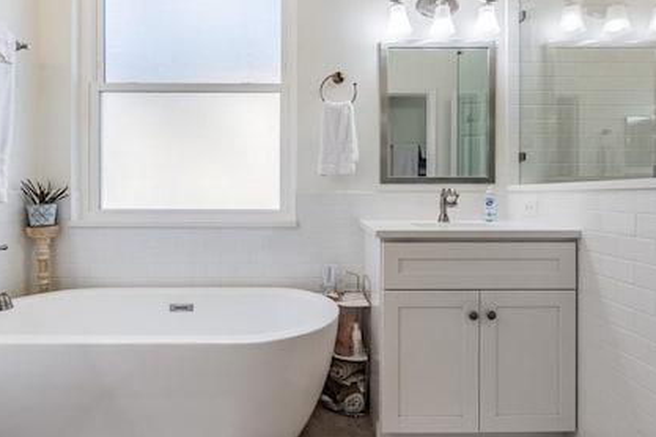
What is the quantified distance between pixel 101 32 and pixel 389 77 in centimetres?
149

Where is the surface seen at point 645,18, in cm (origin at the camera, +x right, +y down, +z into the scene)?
(129, -82, 190)

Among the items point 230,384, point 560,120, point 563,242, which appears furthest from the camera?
point 560,120

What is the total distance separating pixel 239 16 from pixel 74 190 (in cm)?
121

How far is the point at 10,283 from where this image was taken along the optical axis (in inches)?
85.9

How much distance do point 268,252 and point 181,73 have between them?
1023 millimetres

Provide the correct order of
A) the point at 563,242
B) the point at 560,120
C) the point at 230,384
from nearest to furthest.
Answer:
the point at 230,384
the point at 563,242
the point at 560,120

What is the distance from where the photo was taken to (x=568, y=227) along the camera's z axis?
1.84m

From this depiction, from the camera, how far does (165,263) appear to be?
2341 millimetres

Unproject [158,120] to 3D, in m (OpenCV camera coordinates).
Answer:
(-0.88, -0.51, 2.41)

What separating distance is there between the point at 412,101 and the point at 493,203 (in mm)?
635

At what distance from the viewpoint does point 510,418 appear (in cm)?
181

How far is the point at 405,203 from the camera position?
93.2 inches

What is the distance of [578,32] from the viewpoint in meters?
2.07

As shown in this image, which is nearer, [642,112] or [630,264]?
[630,264]

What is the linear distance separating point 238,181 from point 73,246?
0.87 meters

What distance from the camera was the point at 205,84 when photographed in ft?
7.80

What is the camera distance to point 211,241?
2345 millimetres

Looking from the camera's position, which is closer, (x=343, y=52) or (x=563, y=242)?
(x=563, y=242)

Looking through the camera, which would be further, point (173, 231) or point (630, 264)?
point (173, 231)

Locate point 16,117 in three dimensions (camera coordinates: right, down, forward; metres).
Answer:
(-1.43, -0.47, 2.13)

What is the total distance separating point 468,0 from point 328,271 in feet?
4.98

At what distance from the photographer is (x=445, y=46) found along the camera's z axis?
234cm
